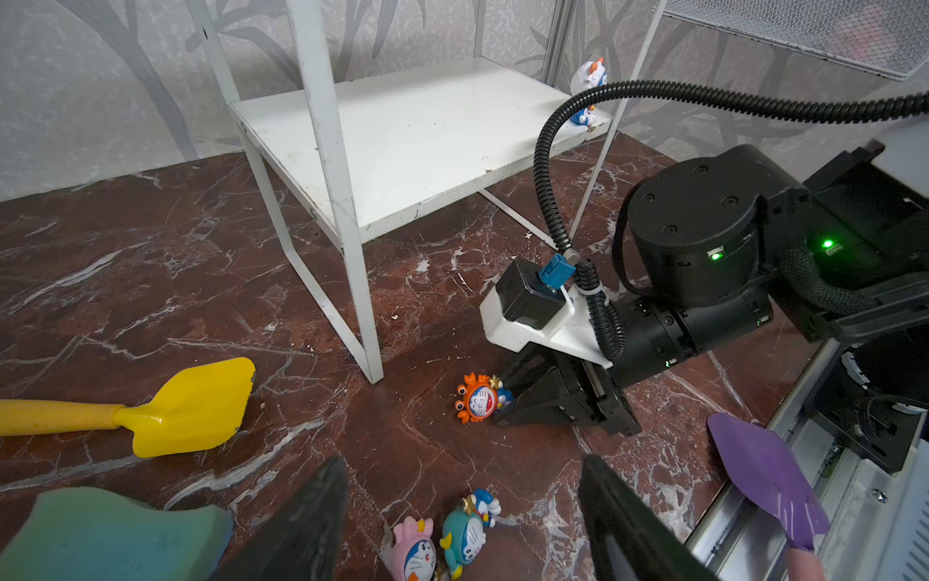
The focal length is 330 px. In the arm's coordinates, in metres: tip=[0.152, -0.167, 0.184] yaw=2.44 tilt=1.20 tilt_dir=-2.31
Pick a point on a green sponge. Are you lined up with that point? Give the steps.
Green sponge: at (92, 533)
Going straight down, the gripper lands at: (437, 549)
Offset right in the image ≈ -0.209 m
Offset up in the image ≈ 0.007 m
Image right, in the arm's axes = (cos(yaw), sin(yaw)) = (cos(2.44), sin(2.44)) = (-0.764, 0.645)
Image up, in the arm's axes = (-sin(yaw), cos(yaw)) = (-0.645, -0.764)
Move = offset right · image right + offset up · image up = -0.209 · (-0.764, 0.645) + 0.007 · (-0.645, -0.764) = (0.155, -0.140) m
New position = tip + move = (0.152, -0.167) + (0.155, -0.140) = (0.307, -0.307) m
Distance to move = √(0.155² + (-0.140)²) = 0.209 m
Lined up (within 0.02 m)? 0.209 ≥ 0.02, so no
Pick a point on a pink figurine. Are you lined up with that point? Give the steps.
Pink figurine: at (414, 549)
Going straight down, the gripper lands at: (437, 549)
Offset right in the image ≈ -0.016 m
Offset up in the image ≈ 0.000 m
Image right, in the arm's axes = (cos(yaw), sin(yaw)) = (cos(2.44), sin(2.44)) = (-0.764, 0.645)
Image up, in the arm's axes = (-sin(yaw), cos(yaw)) = (-0.645, -0.764)
Move = offset right · image right + offset up · image up = -0.016 · (-0.764, 0.645) + 0.000 · (-0.645, -0.764) = (0.012, -0.010) m
New position = tip + move = (0.152, -0.167) + (0.012, -0.010) = (0.164, -0.177) m
Distance to move = √(0.012² + (-0.010)²) = 0.016 m
Lined up (within 0.02 m)? 0.016 < 0.02, so yes
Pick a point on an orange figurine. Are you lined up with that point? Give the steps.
Orange figurine: at (482, 392)
Going straight down, the gripper lands at: (437, 549)
Offset right in the image ≈ 0.032 m
Offset up in the image ≈ 0.099 m
Image right, in the arm's axes = (cos(yaw), sin(yaw)) = (cos(2.44), sin(2.44)) = (-0.764, 0.645)
Image up, in the arm's axes = (-sin(yaw), cos(yaw)) = (-0.645, -0.764)
Move = offset right · image right + offset up · image up = 0.032 · (-0.764, 0.645) + 0.099 · (-0.645, -0.764) = (-0.088, -0.055) m
New position = tip + move = (0.152, -0.167) + (-0.088, -0.055) = (0.064, -0.222) m
Distance to move = √((-0.088)² + (-0.055)²) = 0.104 m
Lined up (within 0.02 m)? 0.104 ≥ 0.02, so no
